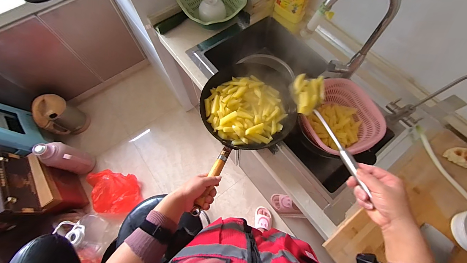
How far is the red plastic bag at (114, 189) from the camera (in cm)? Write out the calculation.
Edges: (90, 194), (141, 194)
True size parallel to the image plane ≈ 33.6 cm
Size in the image = 141 − 90 = 51 px
Focal length ≈ 200 px
Depth = focal length × true size / size in the image = 200 × 33.6 / 51 = 131.8 cm
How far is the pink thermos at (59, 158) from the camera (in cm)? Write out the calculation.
Edges: (32, 148), (95, 165)
True size parallel to the image plane ≈ 41.7 cm
Size in the image = √((95 − 32)² + (165 − 148)²) = 65 px
Depth = focal length × true size / size in the image = 200 × 41.7 / 65 = 128.3 cm
